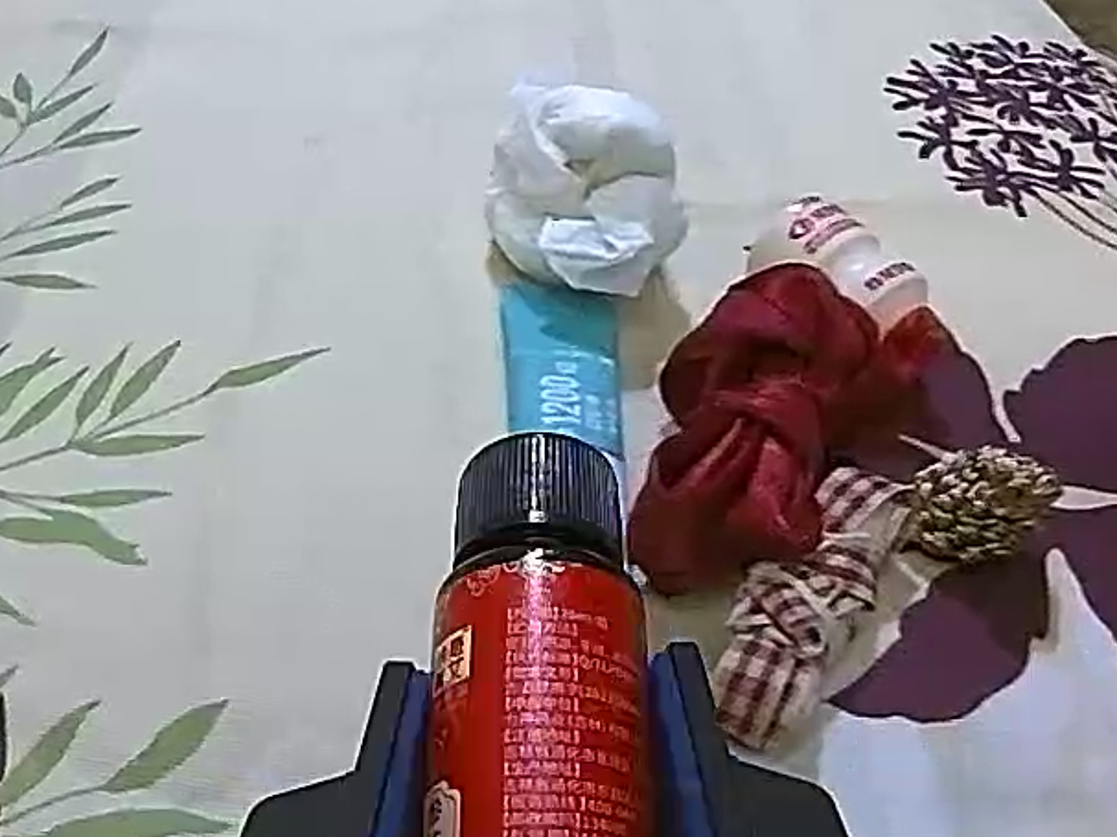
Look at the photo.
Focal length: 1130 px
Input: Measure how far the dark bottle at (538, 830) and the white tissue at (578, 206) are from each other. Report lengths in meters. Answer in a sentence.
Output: Taking depth into account, the dark bottle at (538, 830) and the white tissue at (578, 206) are 0.144m apart.
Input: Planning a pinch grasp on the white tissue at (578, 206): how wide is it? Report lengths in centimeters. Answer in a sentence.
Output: A gripper closing on the white tissue at (578, 206) needs an opening of about 3.8cm.
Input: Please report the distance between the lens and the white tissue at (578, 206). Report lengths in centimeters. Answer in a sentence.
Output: In camera coordinates, the white tissue at (578, 206) has a depth of 21.7cm.
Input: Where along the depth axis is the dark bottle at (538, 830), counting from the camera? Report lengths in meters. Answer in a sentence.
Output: From where the picture was taken, the dark bottle at (538, 830) is about 0.096m away.
